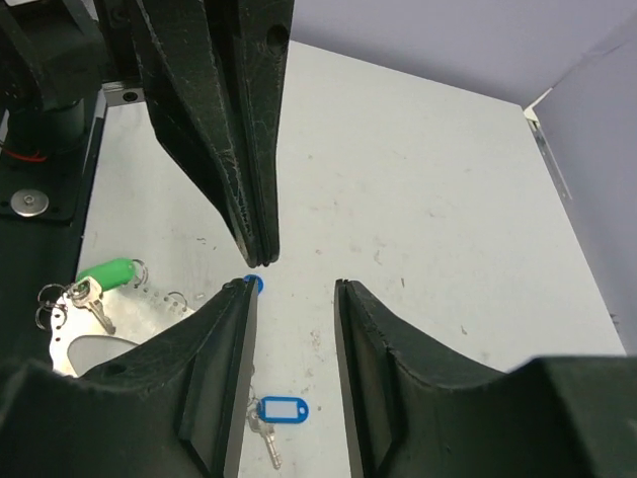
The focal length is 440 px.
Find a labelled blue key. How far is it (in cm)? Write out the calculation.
Location: (281, 409)
Endpoints: (257, 408), (308, 411)
Apparent span = sqrt((308 - 257)^2 + (411 - 408)^2) = 51 px
Real span ≈ 4.8 cm
Depth = focal length * real span / apparent span = 440 * 4.8 / 51 = 41.4 cm
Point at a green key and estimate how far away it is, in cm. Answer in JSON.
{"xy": [114, 272], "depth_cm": 38.4}
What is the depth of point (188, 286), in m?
0.42
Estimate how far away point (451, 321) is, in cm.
52.1
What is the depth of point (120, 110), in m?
0.49
